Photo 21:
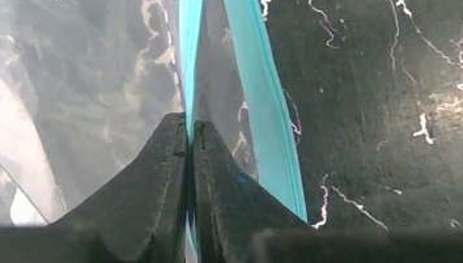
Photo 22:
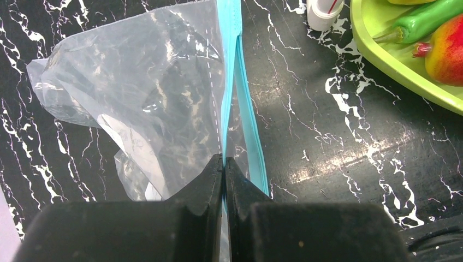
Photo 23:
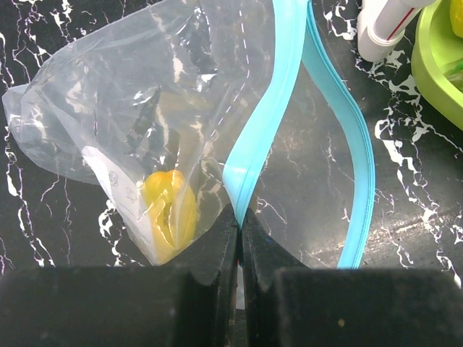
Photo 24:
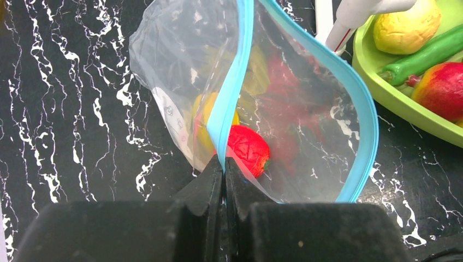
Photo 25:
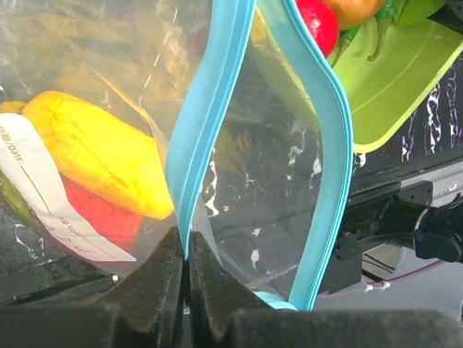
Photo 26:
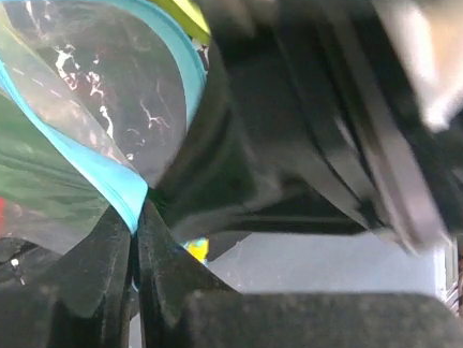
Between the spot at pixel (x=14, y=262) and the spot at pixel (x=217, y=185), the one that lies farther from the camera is the spot at pixel (x=14, y=262).
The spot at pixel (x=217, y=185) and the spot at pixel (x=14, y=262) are 29.1 cm apart.
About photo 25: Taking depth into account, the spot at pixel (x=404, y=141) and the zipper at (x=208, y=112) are 54.3 cm apart.
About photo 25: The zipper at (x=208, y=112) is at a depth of 11.0 cm.
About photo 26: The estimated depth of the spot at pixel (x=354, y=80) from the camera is 8.9 cm.
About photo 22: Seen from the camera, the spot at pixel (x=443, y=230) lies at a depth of 29.0 cm.
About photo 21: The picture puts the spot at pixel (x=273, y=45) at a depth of 29.9 cm.
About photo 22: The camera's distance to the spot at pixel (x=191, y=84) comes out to 35.6 cm.
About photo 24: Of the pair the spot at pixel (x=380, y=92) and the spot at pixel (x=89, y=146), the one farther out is the spot at pixel (x=89, y=146).
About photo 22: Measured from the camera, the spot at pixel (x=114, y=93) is 36.5 cm away.
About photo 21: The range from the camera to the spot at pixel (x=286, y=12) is 29.3 cm.
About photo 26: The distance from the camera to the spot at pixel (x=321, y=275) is 67.3 cm.
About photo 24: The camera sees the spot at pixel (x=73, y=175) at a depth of 39.0 cm.
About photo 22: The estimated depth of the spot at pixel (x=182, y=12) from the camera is 34.4 cm.
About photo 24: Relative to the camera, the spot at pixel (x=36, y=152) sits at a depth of 40.6 cm.
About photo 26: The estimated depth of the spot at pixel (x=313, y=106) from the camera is 9.3 cm.
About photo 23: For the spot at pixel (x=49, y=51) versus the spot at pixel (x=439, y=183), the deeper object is the spot at pixel (x=49, y=51).
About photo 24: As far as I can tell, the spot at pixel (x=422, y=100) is 29.8 cm from the camera.
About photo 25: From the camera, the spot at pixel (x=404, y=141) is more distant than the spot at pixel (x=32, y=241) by 26.6 cm.
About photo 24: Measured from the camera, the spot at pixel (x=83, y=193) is 38.2 cm away.
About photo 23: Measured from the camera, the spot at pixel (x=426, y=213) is 31.0 cm away.
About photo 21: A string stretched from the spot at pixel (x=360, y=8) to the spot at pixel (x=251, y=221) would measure 22.2 cm.
